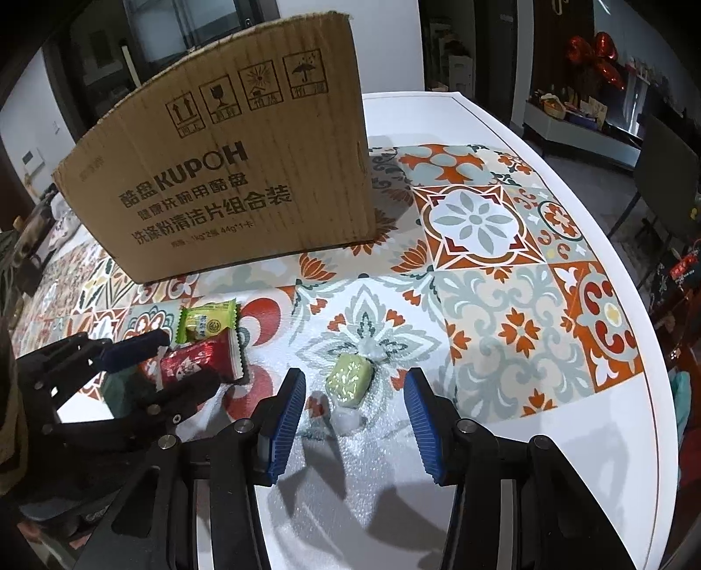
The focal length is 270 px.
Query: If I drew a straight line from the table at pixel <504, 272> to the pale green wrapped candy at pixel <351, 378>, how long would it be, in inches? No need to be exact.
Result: ~5 inches.
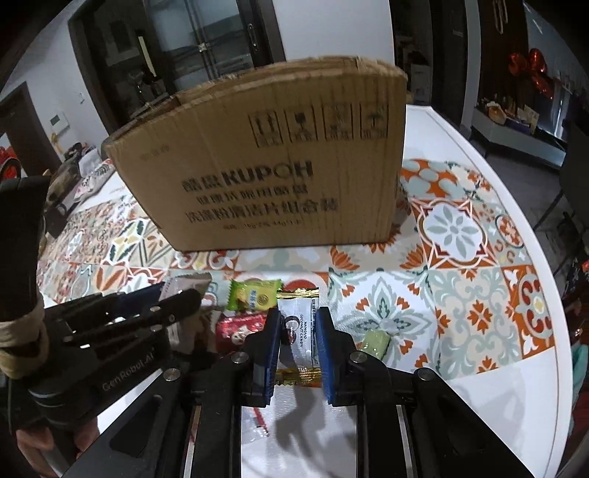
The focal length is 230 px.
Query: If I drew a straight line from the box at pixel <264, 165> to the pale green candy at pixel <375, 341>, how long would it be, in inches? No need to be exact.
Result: ~6 inches.
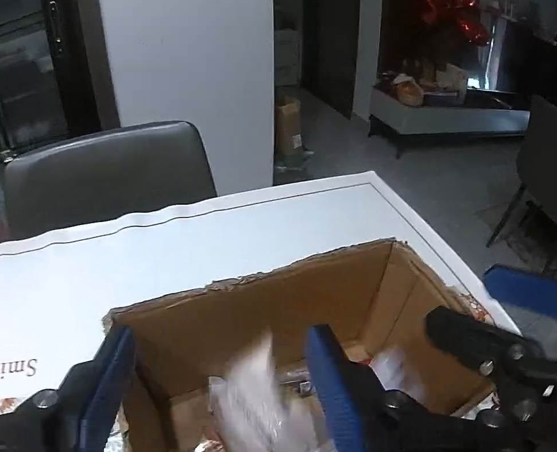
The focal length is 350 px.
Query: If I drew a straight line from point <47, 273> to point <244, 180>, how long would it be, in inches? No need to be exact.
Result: ~45 inches.
